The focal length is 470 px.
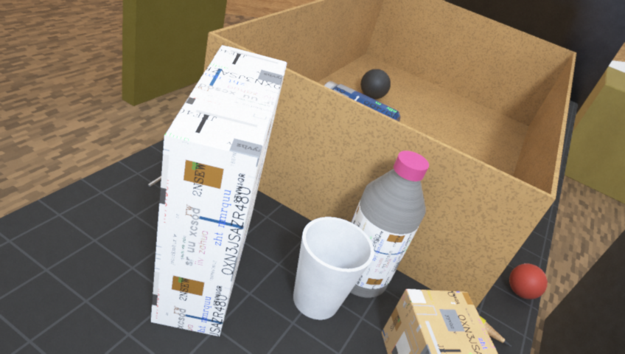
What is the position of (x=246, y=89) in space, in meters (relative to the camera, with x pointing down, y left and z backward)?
(-0.070, 0.053, -0.374)

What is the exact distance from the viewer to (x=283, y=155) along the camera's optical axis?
555 mm

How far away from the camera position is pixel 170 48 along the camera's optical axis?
1.913 m

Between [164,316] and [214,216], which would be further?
[164,316]

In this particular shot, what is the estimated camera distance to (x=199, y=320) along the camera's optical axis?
0.410 m

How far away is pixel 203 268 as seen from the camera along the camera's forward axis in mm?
370

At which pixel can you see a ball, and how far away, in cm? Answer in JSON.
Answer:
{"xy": [528, 281], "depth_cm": 53.9}

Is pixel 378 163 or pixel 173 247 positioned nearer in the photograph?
pixel 173 247

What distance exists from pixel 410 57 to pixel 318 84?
61.0cm

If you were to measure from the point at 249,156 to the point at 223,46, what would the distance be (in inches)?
6.61

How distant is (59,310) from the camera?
1.325 ft

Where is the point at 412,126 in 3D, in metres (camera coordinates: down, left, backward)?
(-0.092, -0.181, -0.847)

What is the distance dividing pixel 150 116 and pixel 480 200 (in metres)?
1.654

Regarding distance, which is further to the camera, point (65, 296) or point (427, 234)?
point (427, 234)

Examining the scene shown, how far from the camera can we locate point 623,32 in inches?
42.53

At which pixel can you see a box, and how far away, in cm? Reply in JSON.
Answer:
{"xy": [211, 187], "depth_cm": 32.2}

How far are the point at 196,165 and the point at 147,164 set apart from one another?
30.4 cm

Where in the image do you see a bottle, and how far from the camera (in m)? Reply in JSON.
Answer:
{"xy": [390, 220], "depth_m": 0.437}

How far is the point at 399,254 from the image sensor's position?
0.469 meters

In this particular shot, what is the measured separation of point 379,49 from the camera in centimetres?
106.5
